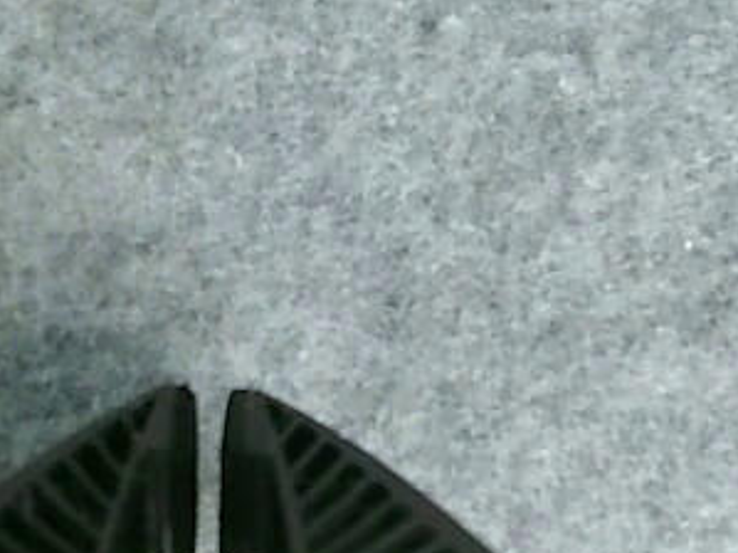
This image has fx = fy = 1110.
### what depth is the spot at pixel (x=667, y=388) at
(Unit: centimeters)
That's 16.8 centimeters.

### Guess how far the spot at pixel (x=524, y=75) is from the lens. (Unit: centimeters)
Approximately 16.8 centimeters.

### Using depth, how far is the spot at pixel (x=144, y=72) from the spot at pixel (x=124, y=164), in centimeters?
approx 1.4 centimeters

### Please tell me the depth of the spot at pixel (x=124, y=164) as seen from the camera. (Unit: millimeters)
Roughly 158 millimeters from the viewpoint.

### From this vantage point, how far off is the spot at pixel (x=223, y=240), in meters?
Close to 0.160 meters.

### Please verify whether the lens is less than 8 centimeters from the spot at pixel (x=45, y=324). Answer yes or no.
no

